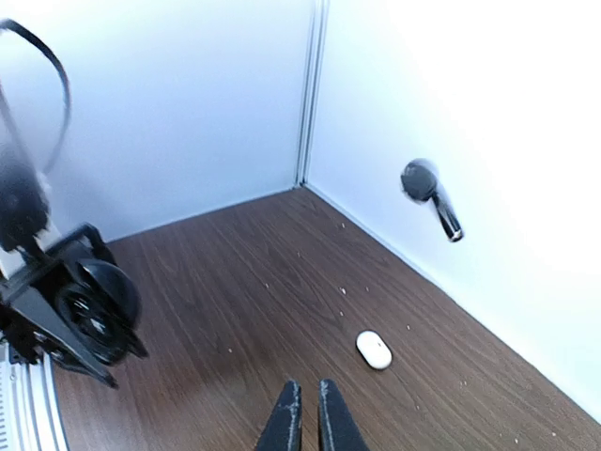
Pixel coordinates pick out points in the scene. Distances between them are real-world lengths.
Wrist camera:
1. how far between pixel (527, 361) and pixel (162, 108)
89.3 cm.
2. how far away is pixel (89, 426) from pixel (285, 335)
33.4 cm.
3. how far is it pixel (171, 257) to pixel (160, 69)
38.6 cm.
